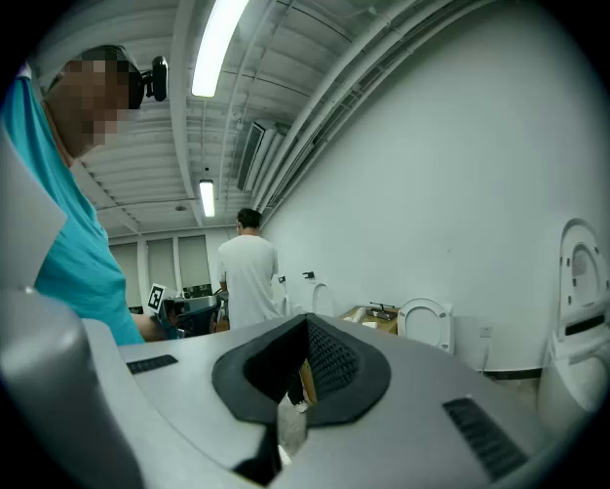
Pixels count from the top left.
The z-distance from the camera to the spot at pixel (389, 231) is 45 inches.
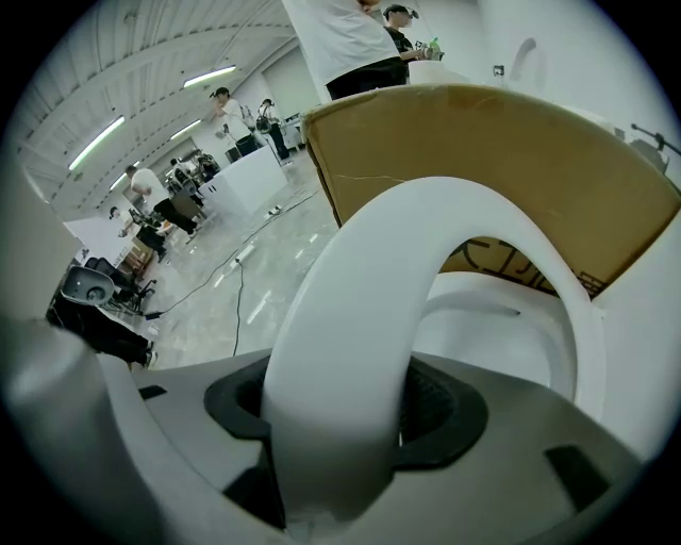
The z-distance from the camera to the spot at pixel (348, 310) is 3 inches.
